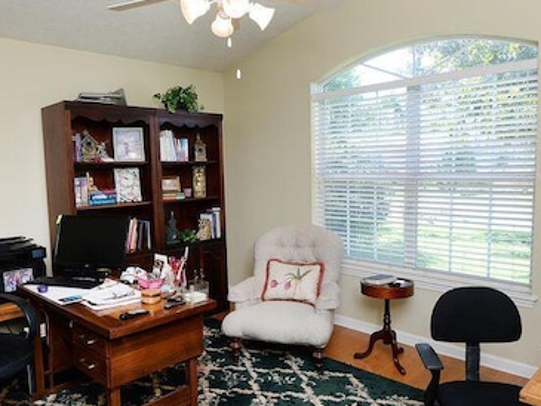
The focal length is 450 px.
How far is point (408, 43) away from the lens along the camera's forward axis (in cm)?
354

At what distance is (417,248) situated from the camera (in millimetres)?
3656

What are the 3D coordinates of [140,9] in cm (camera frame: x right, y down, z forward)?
(-96, -141, 331)

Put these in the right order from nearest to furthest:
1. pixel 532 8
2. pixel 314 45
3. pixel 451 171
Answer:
1. pixel 532 8
2. pixel 451 171
3. pixel 314 45

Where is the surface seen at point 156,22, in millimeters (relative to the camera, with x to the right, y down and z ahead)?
(-901, -1415, 3563)

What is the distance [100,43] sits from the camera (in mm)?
3704

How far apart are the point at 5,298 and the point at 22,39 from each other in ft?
6.60

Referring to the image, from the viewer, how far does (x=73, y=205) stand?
3.40 m

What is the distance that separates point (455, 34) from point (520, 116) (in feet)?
2.40

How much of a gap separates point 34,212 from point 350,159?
8.67 ft

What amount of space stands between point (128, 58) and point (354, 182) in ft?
7.59

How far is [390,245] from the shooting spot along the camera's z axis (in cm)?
381

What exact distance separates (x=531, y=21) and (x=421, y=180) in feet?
4.13

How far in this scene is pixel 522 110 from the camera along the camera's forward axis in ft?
9.99

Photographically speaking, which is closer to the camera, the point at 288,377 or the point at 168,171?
the point at 288,377

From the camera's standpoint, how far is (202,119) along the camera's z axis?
14.1ft

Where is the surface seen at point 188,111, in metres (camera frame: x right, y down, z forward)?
(-0.76, -0.84, 4.19)

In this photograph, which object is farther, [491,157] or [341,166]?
[341,166]

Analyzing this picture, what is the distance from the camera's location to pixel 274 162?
4425 mm

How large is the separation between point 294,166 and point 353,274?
1.13m

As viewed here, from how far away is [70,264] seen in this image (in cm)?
301

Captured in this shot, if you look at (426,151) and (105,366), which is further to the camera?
(426,151)

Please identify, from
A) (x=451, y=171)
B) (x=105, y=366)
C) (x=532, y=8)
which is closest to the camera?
(x=105, y=366)
